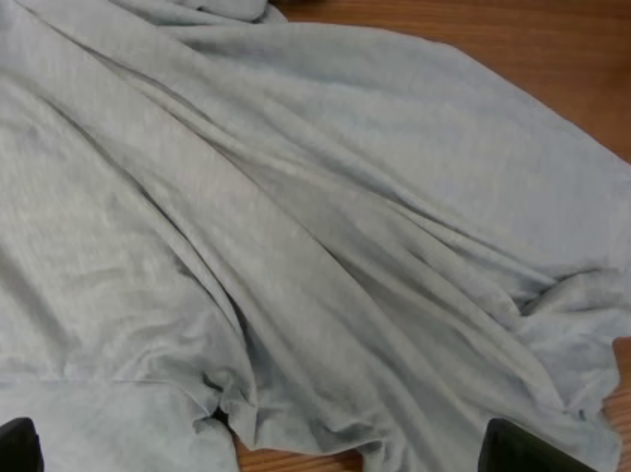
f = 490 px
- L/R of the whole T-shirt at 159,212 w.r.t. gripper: left
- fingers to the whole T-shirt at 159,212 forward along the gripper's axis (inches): 7.3
